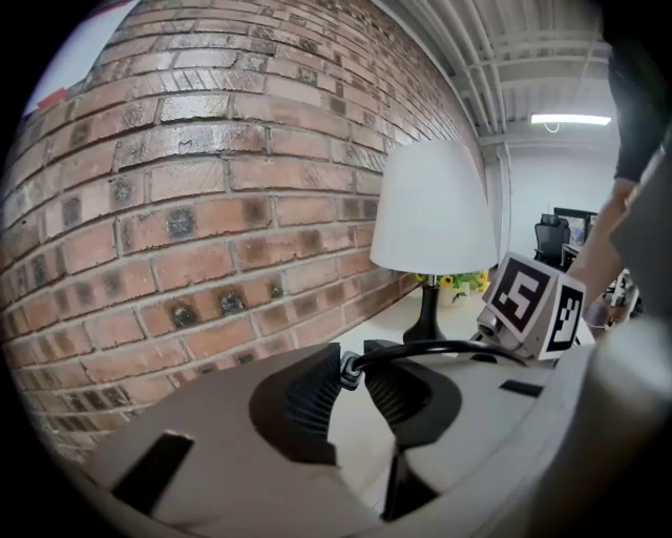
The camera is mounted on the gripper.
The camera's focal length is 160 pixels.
<question>Distance between the spot at <358, 240> and the spot at <228, 215> please
Measure in inches.</question>
<answer>The direct distance between the spot at <358, 240> and the spot at <228, 215> works out to 10.3 in.</answer>
<question>What's the distance from my viewpoint to the spot at <477, 210> in inches?</question>
<answer>The distance from the camera to the spot at <477, 210> is 6.4 in.</answer>
<question>Roughly how far is the spot at <293, 173> from the spot at <418, 262> in the actual scene in inches?</question>
<answer>A straight line from the spot at <293, 173> to the spot at <418, 262> would be 9.5 in long.</answer>
<question>How far is the spot at <293, 241> from where the picture was taken in inches?</question>
<answer>Along the camera's viewing axis, the spot at <293, 241> is 10.4 in out.</answer>
<question>Tell me which of the spot at <358, 240> and the spot at <228, 215> is more distant from the lens.</question>
<answer>Checking the spot at <358, 240> against the spot at <228, 215>, the farther from the camera turns out to be the spot at <358, 240>.</answer>
<question>Who's closer to the camera, the spot at <359, 147> or the spot at <418, 262>?</question>
<answer>Comparing the spot at <359, 147> with the spot at <418, 262>, the nearer to the camera is the spot at <418, 262>.</answer>
